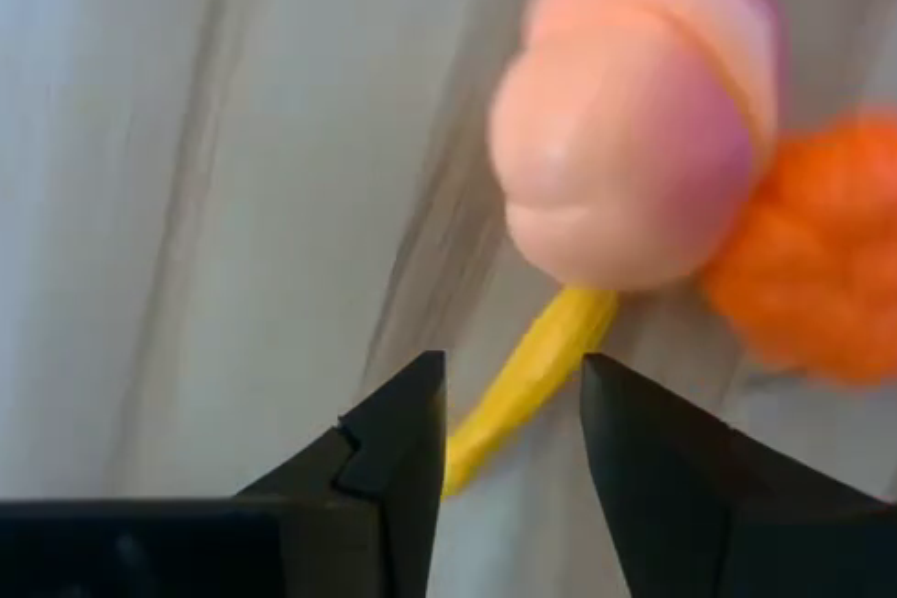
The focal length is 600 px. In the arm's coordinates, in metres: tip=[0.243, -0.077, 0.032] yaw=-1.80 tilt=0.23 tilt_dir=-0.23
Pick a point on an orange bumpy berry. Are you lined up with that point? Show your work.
Orange bumpy berry: at (868, 252)
Going straight down, the gripper lands at: (503, 339)
Offset right in the image ≈ 0.058 m
Offset up in the image ≈ 0.023 m
Image right, in the arm's axes = (cos(yaw), sin(yaw)) = (cos(-1.80), sin(-1.80)) = (-0.227, -0.974)
Image up, in the arm's axes = (-sin(yaw), cos(yaw)) = (0.974, -0.227)
Move = offset right × image right + offset up × image up = 0.058 × (-0.227, -0.974) + 0.023 × (0.974, -0.227) = (0.009, -0.062) m
Goal = tip + move = (0.243, -0.077) + (0.009, -0.062) = (0.252, -0.139) m
Distance to move = √(0.009² + (-0.062)²) = 0.063 m
Lined up (within 0.02 m)? 0.063 ≥ 0.02, so no
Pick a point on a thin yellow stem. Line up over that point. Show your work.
Thin yellow stem: at (521, 387)
Going straight down, the gripper lands at: (503, 339)
Offset right in the image ≈ 0.003 m
Offset up in the image ≈ -0.010 m
Image right, in the arm's axes = (cos(yaw), sin(yaw)) = (cos(-1.80), sin(-1.80)) = (-0.227, -0.974)
Image up, in the arm's axes = (-sin(yaw), cos(yaw)) = (0.974, -0.227)
Move = offset right × image right + offset up × image up = 0.003 × (-0.227, -0.974) + (-0.010) × (0.974, -0.227) = (-0.010, -0.001) m
Goal = tip + move = (0.243, -0.077) + (-0.010, -0.001) = (0.233, -0.078) m
Distance to move = √((-0.010)² + (-0.001)²) = 0.010 m
Lined up already (within 0.02 m)? 0.010 < 0.02, so yes
